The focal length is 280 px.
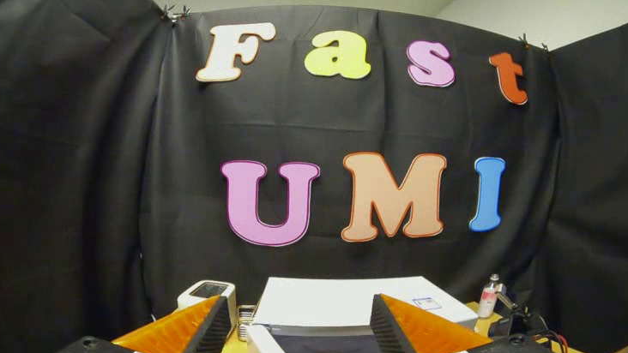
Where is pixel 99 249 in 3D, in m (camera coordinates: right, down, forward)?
(-0.622, 0.247, 0.592)

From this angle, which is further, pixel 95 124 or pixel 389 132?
pixel 389 132

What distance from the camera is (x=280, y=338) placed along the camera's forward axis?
38.0 cm

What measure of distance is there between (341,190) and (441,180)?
1.148ft

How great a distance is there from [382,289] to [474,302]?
0.635 m

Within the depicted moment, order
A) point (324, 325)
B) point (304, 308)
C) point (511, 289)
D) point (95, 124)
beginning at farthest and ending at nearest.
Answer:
point (511, 289) > point (95, 124) > point (304, 308) > point (324, 325)

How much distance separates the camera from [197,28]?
0.936 meters

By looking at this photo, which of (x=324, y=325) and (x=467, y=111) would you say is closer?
(x=324, y=325)

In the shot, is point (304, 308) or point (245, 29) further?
point (245, 29)

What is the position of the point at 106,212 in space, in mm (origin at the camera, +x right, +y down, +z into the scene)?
(-624, 128, 652)

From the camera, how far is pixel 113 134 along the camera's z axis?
0.696 m

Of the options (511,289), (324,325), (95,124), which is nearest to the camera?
(324,325)

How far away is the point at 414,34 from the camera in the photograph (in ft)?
3.115

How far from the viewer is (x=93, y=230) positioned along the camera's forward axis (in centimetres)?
58.0

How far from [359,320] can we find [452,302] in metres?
0.205

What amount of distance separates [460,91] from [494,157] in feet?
1.039

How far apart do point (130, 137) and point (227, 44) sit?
0.557 m

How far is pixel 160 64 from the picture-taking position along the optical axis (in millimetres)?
892

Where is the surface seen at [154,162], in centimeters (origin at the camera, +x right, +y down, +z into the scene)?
(-55.2, -5.6, 84.0)

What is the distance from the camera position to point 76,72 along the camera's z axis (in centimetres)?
48.5

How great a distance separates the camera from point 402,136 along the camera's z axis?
88.3cm

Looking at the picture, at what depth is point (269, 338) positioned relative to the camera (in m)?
0.334

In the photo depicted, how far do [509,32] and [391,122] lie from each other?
1696 mm
